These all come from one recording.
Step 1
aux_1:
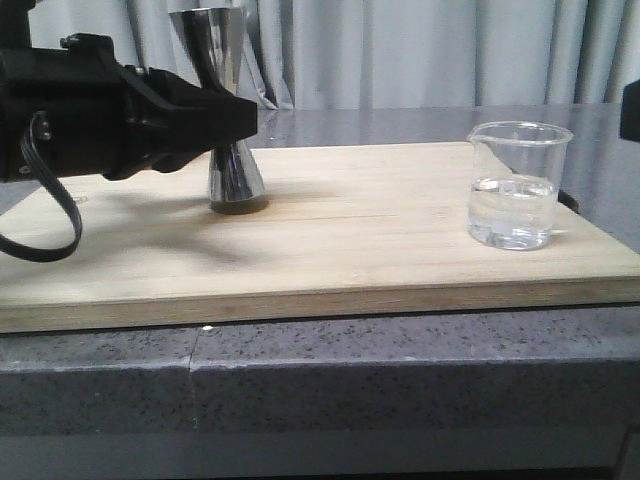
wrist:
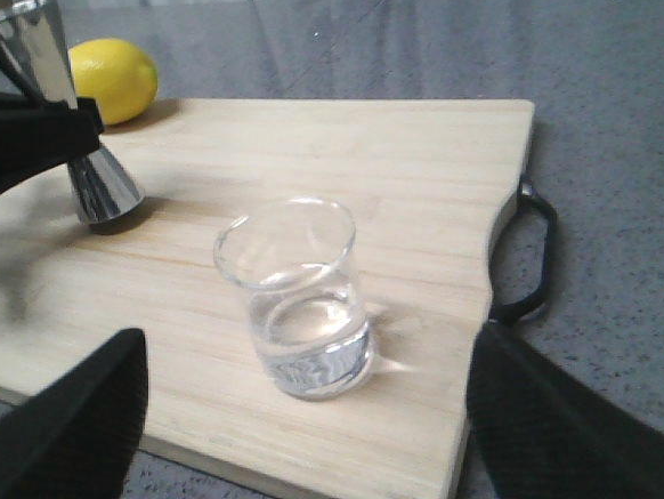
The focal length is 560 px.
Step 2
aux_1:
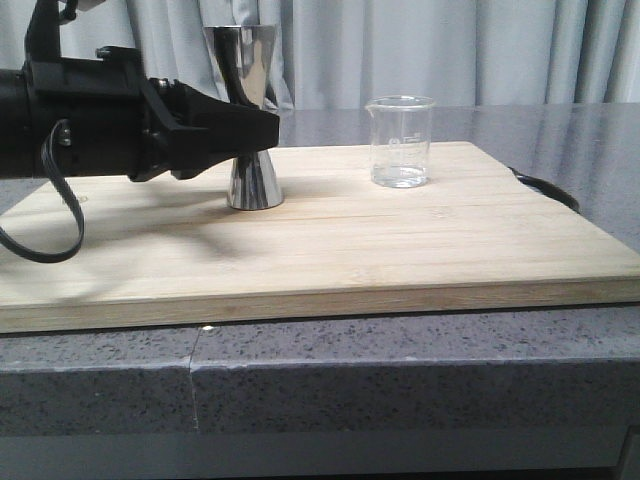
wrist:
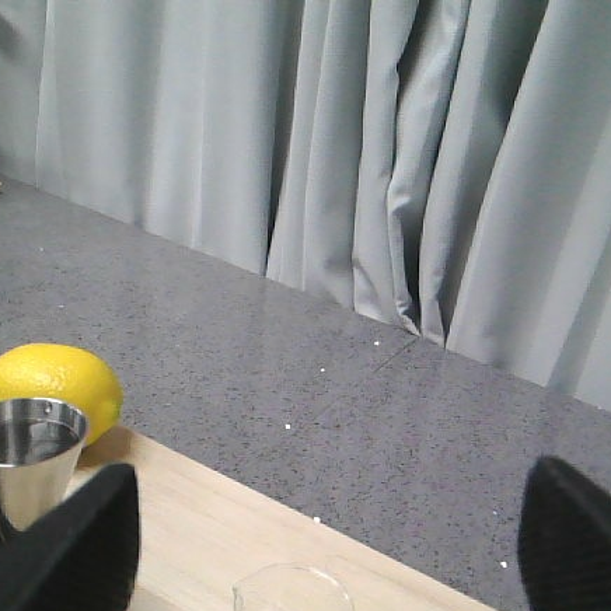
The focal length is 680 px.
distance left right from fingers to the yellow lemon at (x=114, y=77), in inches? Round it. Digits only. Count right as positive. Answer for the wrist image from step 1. -6
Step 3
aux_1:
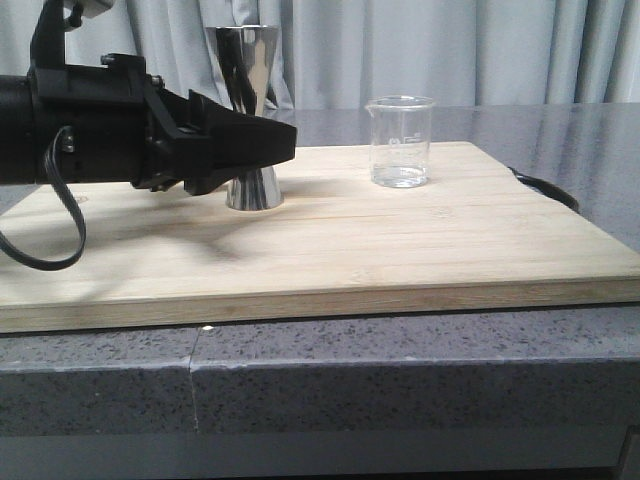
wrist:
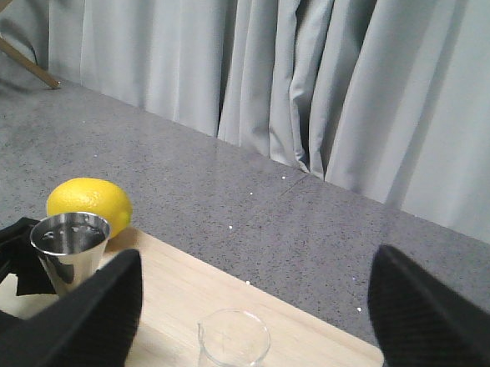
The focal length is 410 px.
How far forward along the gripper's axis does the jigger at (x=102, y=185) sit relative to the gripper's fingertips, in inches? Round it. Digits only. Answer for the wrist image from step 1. 8
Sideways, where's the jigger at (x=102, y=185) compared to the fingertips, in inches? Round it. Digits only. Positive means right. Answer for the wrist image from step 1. -5
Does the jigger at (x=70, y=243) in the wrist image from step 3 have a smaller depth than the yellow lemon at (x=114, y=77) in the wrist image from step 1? Yes
